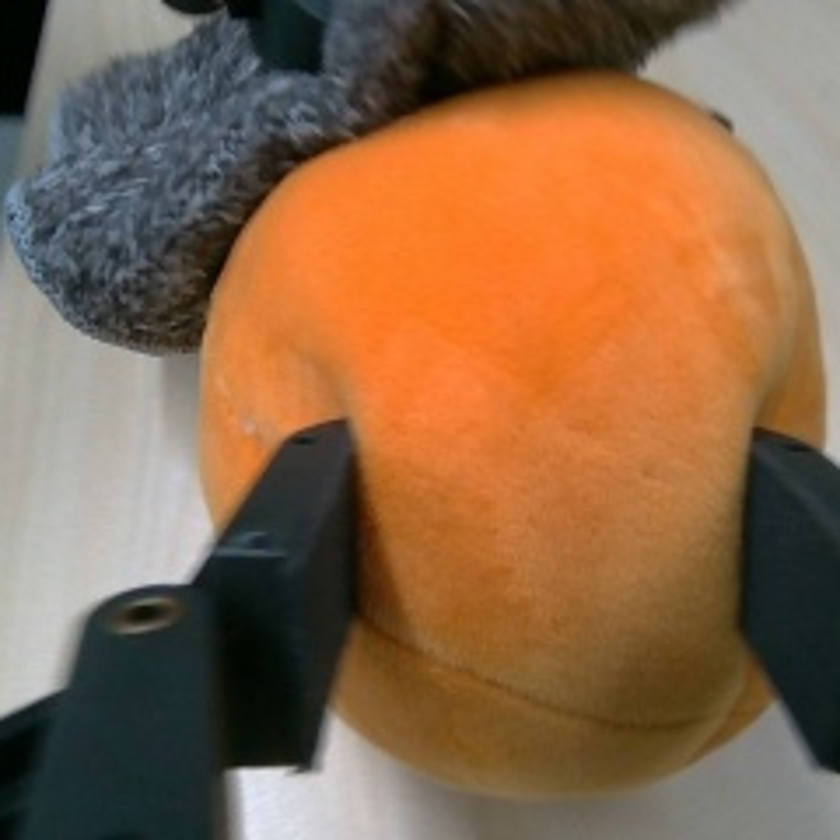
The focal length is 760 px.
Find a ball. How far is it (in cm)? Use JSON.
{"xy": [530, 383], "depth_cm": 8.6}
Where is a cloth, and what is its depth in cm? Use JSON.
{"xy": [197, 159], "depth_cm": 14.0}
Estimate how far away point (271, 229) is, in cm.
11.8
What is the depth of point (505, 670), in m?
0.084
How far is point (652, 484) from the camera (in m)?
0.085
